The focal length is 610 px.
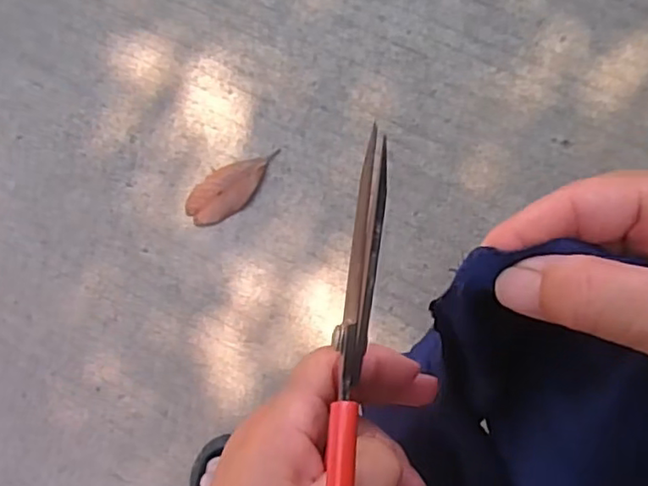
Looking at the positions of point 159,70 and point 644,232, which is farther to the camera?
point 159,70

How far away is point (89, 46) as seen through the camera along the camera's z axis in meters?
0.84

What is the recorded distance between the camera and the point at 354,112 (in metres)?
0.78

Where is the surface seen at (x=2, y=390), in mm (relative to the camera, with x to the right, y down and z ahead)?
(-424, 196, 794)

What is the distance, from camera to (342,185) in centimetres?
76.8

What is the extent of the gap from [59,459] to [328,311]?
0.40 meters

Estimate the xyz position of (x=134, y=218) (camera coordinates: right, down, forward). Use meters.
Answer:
(-0.248, -0.031, 0.803)

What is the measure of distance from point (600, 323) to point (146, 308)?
667 mm

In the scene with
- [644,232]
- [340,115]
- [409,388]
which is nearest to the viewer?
[644,232]

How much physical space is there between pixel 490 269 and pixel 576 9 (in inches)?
26.06

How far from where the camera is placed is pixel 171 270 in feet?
2.56

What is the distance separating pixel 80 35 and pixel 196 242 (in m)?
0.33

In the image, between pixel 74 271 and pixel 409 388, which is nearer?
pixel 409 388

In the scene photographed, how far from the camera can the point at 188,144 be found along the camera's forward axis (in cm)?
80.1

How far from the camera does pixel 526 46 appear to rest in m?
0.76

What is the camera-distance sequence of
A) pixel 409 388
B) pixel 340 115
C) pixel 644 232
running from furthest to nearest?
pixel 340 115, pixel 409 388, pixel 644 232

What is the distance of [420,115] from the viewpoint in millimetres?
770

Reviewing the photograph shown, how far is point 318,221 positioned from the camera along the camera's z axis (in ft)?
2.49

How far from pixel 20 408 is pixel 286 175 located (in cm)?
46.1

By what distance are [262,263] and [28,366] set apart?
13.17 inches

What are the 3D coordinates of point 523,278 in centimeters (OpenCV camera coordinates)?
(6.8, 1.2, 21.1)

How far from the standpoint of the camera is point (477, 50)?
76.8 centimetres

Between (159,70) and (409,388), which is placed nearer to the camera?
(409,388)
